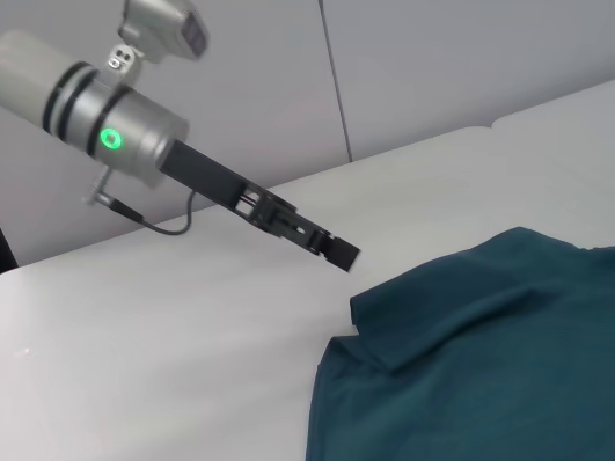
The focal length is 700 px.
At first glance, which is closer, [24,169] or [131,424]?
[131,424]

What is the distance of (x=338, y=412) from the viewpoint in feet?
1.490

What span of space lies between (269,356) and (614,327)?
0.805 ft

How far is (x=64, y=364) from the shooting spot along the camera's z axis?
588 millimetres

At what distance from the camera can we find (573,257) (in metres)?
0.535

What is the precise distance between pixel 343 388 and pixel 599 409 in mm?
159

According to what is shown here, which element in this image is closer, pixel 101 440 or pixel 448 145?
pixel 101 440

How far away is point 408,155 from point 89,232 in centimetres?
36.3

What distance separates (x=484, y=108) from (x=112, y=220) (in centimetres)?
45.4

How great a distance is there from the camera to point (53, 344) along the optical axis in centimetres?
61.6

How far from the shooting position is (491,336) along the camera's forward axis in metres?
0.486

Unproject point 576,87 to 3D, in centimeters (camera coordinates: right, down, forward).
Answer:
(33.7, -18.0, 87.2)

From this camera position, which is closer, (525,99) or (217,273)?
(217,273)

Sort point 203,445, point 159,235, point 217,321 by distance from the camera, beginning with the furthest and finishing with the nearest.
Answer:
point 159,235 > point 217,321 > point 203,445

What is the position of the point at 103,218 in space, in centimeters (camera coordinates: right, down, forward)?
(-22.2, -1.3, 77.5)

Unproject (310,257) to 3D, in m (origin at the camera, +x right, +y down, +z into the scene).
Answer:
(0.003, 0.025, 0.646)

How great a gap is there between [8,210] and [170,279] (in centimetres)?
20.2

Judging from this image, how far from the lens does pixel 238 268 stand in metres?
0.662

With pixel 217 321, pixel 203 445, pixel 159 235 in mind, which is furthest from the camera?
pixel 159 235

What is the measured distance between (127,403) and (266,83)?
14.36 inches

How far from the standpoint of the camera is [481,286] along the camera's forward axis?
520mm

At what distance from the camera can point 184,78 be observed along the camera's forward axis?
0.715 metres

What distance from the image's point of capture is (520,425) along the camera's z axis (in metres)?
0.417
